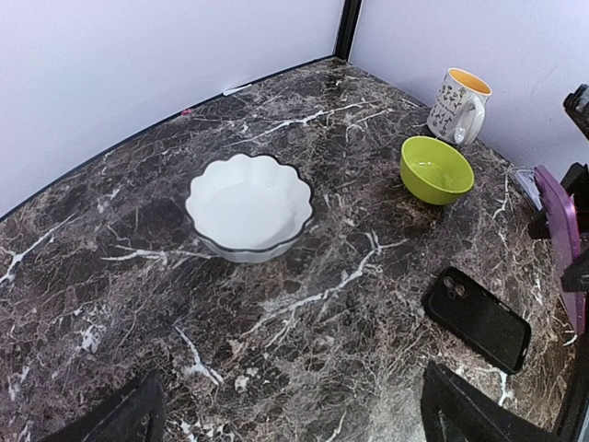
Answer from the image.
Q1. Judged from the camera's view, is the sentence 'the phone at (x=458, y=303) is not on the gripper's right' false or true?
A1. False

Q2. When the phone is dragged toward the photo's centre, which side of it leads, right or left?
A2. Left

